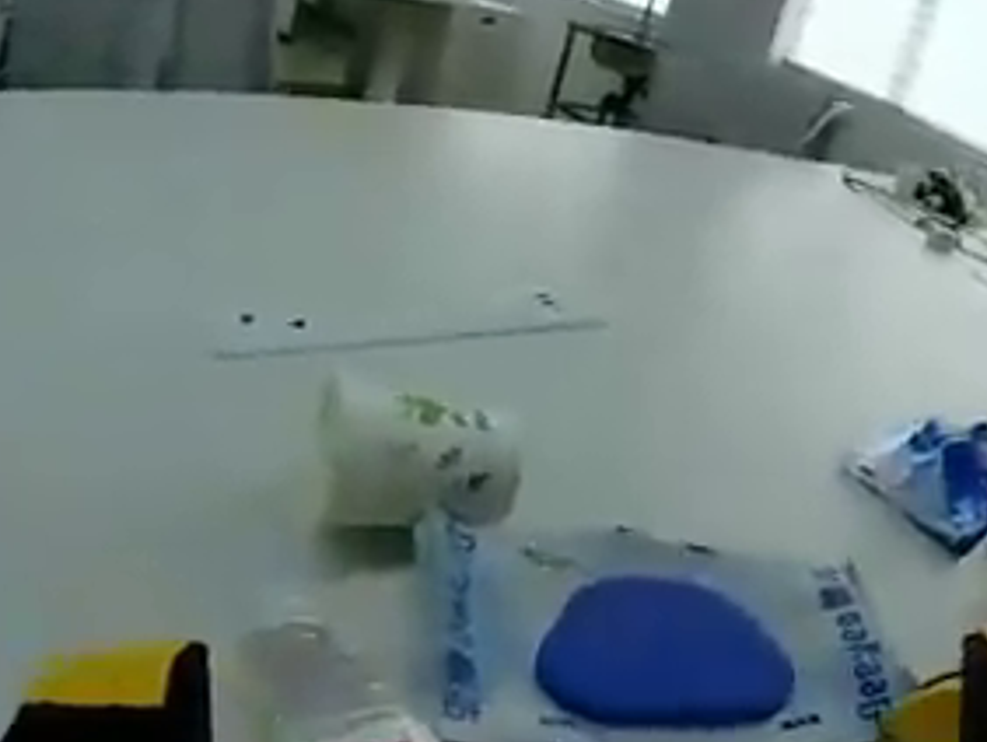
Edge to edge, the paper cup at (x=407, y=453) spans 5.1 cm.
Seen from the camera, the paper cup at (x=407, y=453) lies at a depth of 28.1 cm.
Along the camera's viewing axis, the small blue packet at (x=936, y=470) is 42.3 cm out.
